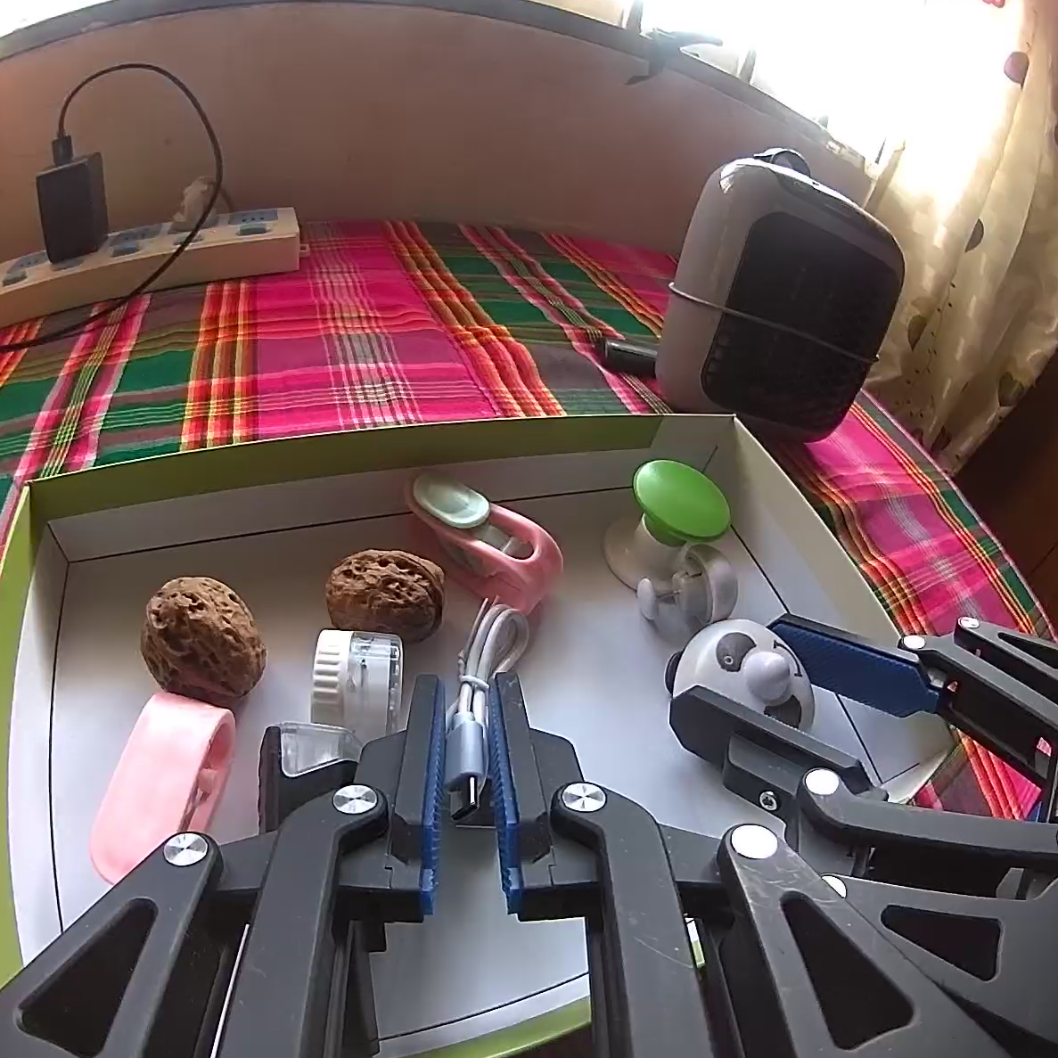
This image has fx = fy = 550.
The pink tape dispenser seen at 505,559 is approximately 2.4cm in width.
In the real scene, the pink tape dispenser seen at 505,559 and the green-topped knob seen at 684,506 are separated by 5.9cm, point to point.
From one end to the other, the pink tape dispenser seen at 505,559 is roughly 4.6cm.
